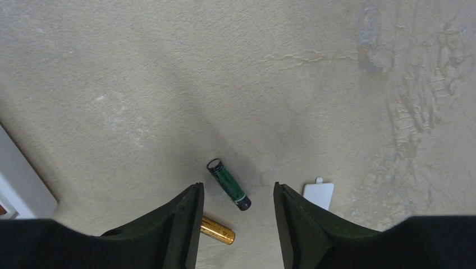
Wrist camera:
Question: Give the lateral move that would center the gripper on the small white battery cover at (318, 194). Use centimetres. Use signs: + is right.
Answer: 6.0

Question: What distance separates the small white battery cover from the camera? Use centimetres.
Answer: 18.6

